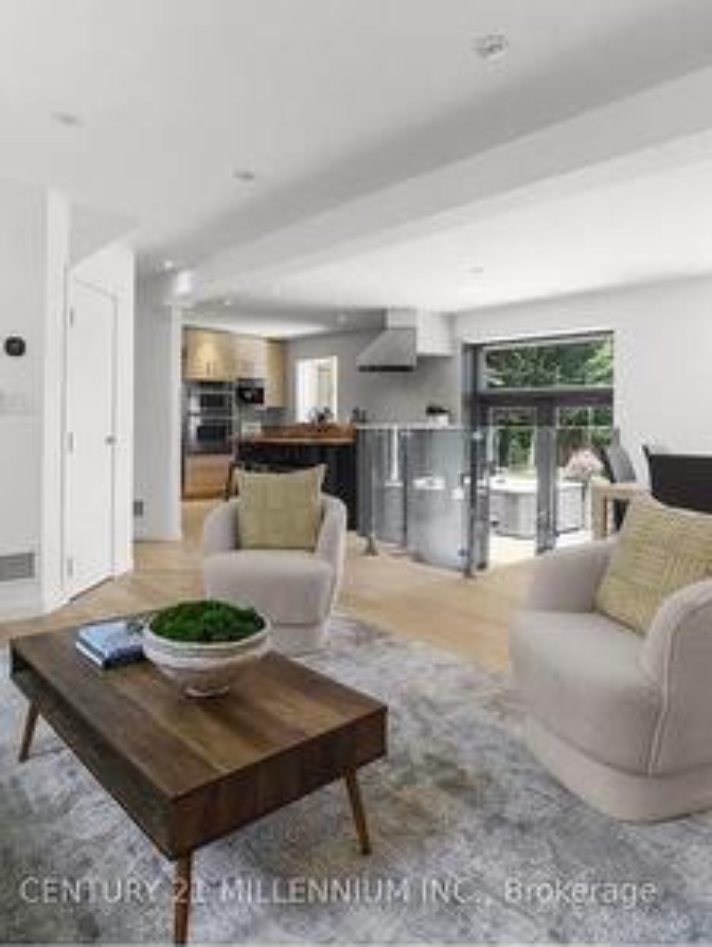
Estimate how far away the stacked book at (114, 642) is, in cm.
193.5
